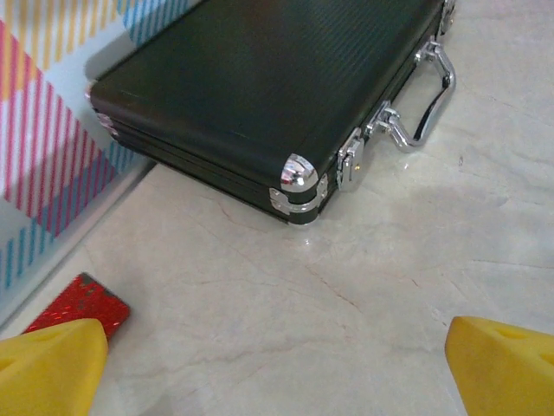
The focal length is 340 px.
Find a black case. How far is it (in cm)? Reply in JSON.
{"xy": [260, 78], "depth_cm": 23.1}
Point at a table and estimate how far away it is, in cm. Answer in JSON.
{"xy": [389, 277], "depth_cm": 21.1}
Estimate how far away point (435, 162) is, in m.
0.257
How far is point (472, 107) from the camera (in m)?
0.284
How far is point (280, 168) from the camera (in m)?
0.187
